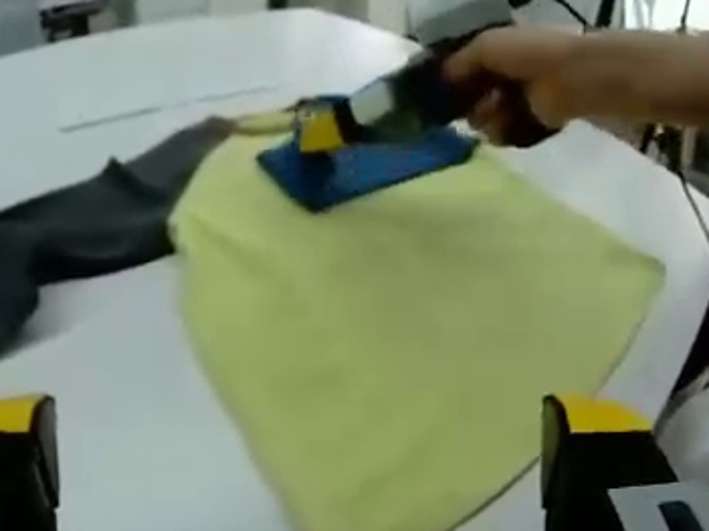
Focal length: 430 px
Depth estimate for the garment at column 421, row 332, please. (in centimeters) 25.6
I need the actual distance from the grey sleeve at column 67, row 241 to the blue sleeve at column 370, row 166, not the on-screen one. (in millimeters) 268
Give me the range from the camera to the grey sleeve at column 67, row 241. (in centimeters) 25.5
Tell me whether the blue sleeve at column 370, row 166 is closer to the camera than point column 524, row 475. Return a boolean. false
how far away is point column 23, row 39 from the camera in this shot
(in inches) 44.7
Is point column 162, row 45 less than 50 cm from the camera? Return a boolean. false
